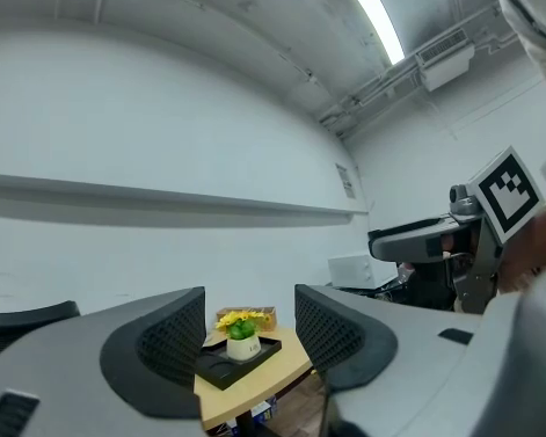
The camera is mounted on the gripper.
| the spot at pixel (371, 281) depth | 113.5 cm |
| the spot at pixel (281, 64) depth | 152.3 cm |
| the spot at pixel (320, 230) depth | 186.1 cm |
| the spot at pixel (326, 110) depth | 231.1 cm |
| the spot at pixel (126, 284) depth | 64.7 cm |
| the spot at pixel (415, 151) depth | 226.7 cm |
